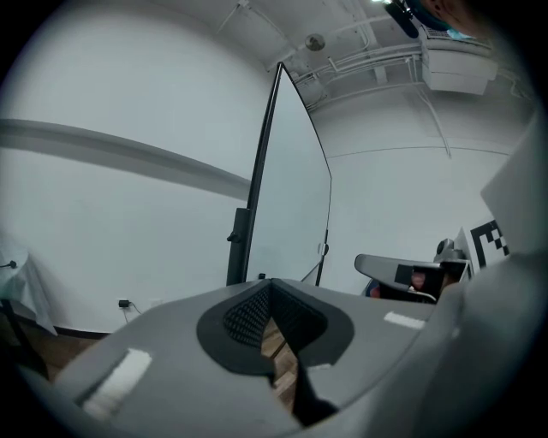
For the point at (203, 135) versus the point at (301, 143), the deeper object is the point at (203, 135).
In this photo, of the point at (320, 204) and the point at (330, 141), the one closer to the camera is the point at (320, 204).
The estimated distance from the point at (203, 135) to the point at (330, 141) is 1.612 m.
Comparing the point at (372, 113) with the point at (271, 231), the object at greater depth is the point at (372, 113).
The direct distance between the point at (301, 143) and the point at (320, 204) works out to 0.543 m.
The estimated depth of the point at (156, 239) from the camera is 0.665 m.
